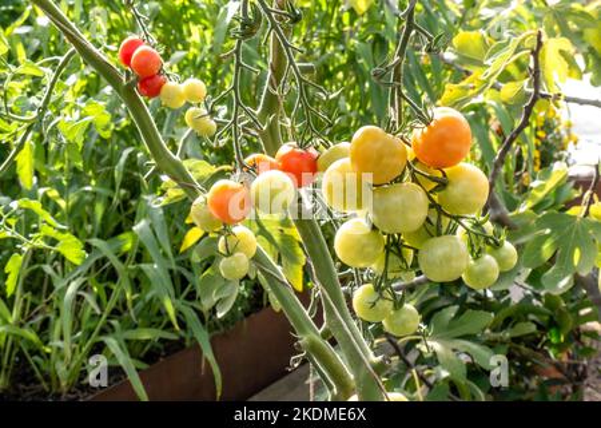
Any idea how wide the red tomato at 298,163 is? (Unit: centimetres) Roughly is fine.
=> 3
the ripening tomato at 442,139 how wide
(Unit: centimetres) Roughly is fine.
=> 3
Could you tell me the width of the green tomato at 398,207? (Unit: centimetres) Roughly is fine.
=> 3
